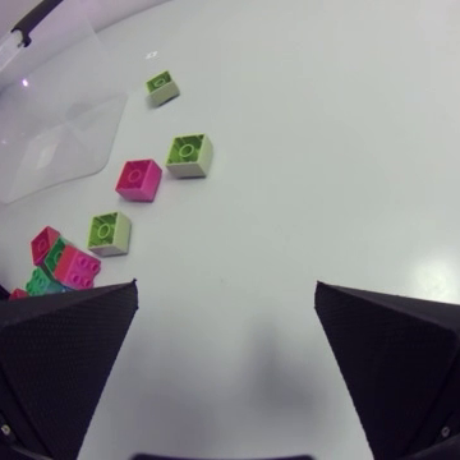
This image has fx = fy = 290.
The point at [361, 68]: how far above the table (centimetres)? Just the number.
0.0
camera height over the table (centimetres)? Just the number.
18.9
